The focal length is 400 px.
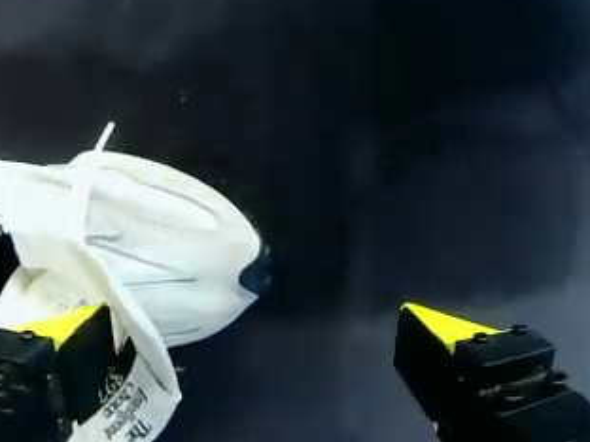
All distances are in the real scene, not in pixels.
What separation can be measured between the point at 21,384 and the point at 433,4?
0.29 metres

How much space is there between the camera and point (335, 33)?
0.22 m

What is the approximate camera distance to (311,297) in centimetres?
24.6

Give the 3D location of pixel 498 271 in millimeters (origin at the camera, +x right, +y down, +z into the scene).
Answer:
(153, 42, 271)

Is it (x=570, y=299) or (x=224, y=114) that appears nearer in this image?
(x=224, y=114)

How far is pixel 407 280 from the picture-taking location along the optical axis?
0.843 ft

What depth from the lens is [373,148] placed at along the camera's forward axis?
239 mm

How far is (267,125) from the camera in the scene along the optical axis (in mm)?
226

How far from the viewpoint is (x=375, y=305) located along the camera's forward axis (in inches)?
10.04

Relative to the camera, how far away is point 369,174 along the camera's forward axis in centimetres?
24.1

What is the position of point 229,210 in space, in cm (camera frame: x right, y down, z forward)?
(-3.1, -0.5, 18.6)

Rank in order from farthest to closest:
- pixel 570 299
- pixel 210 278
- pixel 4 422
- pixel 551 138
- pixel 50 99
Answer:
pixel 570 299, pixel 551 138, pixel 50 99, pixel 210 278, pixel 4 422

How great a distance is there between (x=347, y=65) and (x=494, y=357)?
19.8 cm

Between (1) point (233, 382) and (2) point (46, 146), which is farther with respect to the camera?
(1) point (233, 382)

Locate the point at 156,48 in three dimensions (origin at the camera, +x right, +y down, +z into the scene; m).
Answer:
(-0.081, -0.100, 0.207)

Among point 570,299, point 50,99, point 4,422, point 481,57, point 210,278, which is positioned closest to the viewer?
point 4,422

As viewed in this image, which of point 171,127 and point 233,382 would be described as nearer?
point 171,127

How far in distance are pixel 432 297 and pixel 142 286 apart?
7.49 inches

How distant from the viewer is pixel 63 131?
0.20 m

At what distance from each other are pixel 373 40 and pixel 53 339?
0.23m

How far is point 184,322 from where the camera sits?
176mm

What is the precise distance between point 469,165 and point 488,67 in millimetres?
74

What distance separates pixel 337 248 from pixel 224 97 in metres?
0.11
